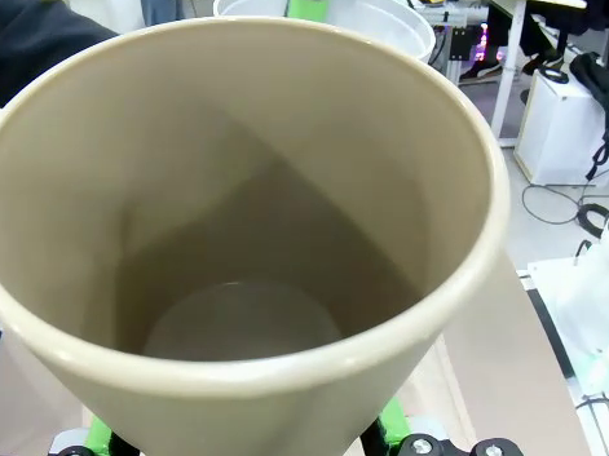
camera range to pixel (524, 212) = 1912 millimetres
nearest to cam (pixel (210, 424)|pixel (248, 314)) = pixel (210, 424)
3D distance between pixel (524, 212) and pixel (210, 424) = 2098 millimetres
